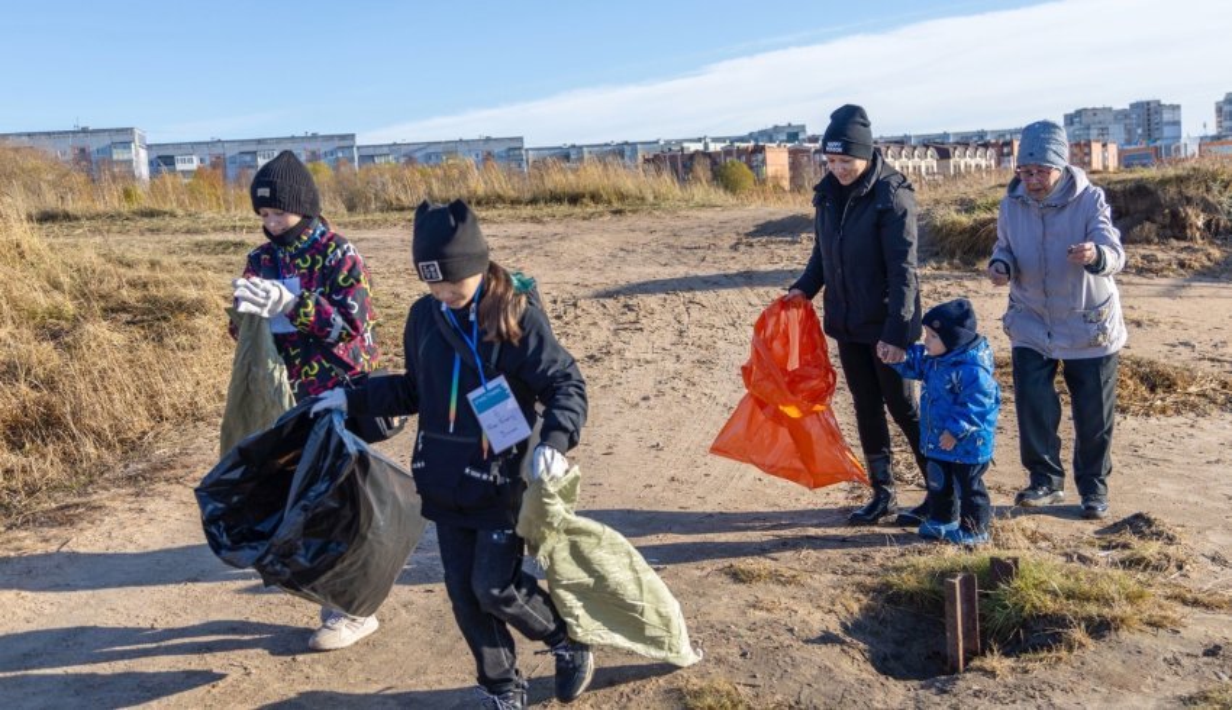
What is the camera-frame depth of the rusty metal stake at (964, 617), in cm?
403.5
